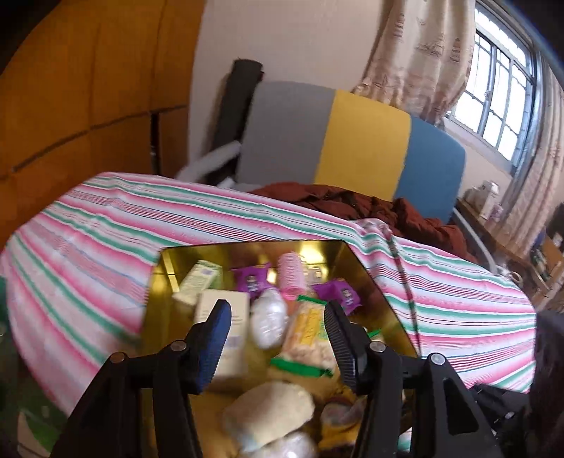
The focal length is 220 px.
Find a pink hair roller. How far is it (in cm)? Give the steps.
Pixel: (292, 285)
Endpoints: (278, 279), (304, 273)
Apparent span = sqrt((304 - 278)^2 + (279 - 273)^2) = 27 px
Real span ≈ 3.6 cm
Depth = focal length * real span / apparent span = 220 * 3.6 / 27 = 29.3 cm
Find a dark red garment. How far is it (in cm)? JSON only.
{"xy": [339, 202], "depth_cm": 69.5}
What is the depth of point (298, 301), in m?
0.256
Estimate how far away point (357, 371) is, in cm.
6.4
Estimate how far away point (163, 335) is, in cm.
21.9
